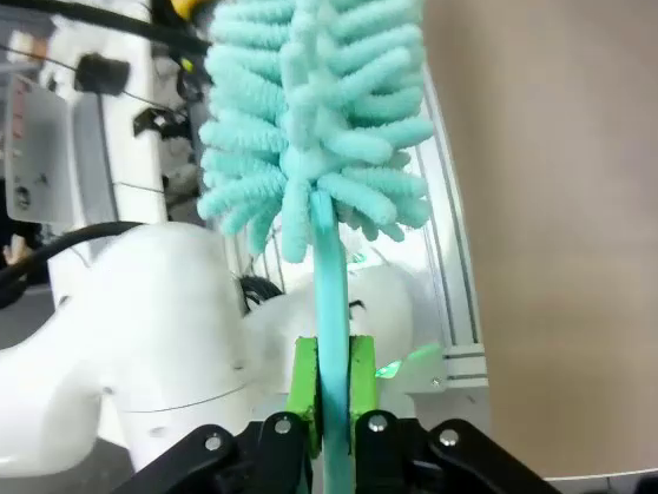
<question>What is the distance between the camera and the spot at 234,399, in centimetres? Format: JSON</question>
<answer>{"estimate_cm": 27.5}</answer>
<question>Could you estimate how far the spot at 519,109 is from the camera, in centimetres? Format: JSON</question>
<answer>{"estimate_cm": 35.0}</answer>
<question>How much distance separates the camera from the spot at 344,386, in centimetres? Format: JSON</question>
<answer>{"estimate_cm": 12.4}</answer>
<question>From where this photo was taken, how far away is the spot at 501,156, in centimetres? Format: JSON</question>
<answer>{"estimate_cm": 36.2}</answer>
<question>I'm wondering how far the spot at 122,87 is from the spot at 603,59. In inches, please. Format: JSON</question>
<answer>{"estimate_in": 31.9}</answer>
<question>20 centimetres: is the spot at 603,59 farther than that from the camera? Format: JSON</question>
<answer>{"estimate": true}</answer>
